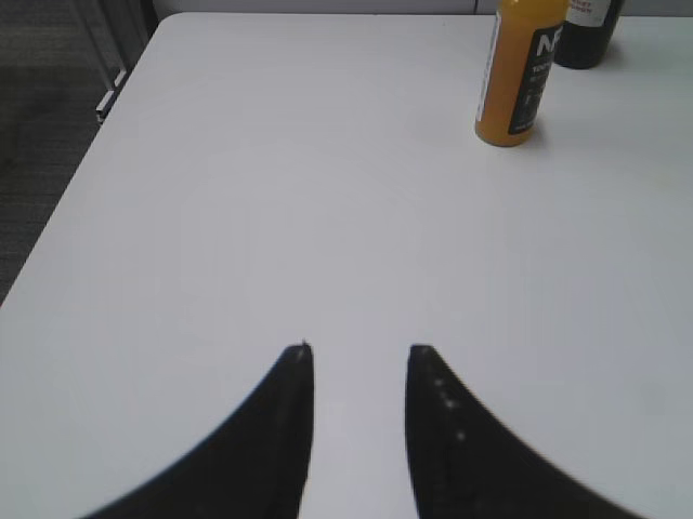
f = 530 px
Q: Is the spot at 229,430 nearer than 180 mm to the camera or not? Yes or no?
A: yes
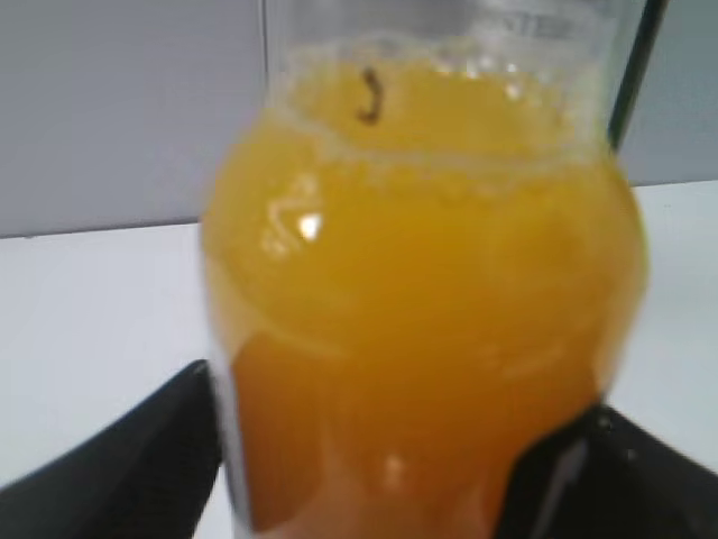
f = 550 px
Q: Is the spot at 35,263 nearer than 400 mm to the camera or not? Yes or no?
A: yes
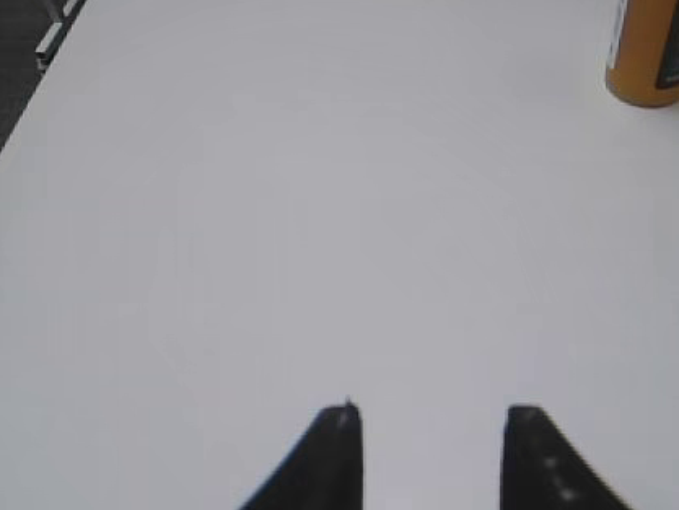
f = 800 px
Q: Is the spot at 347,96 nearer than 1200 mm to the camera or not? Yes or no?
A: yes
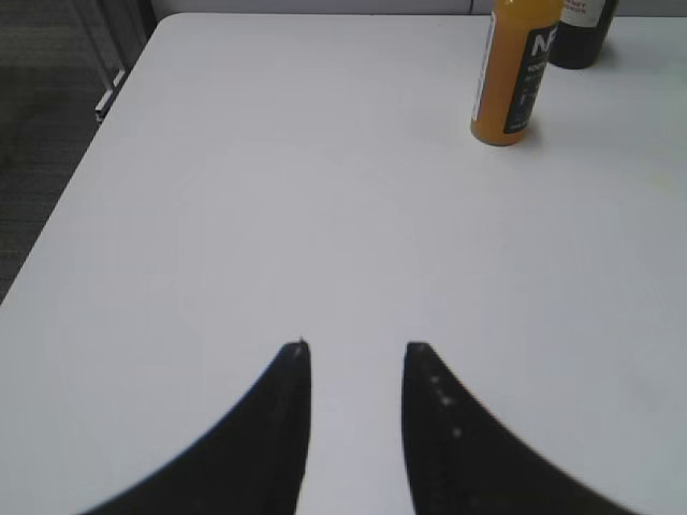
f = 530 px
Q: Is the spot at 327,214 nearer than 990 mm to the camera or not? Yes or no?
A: yes
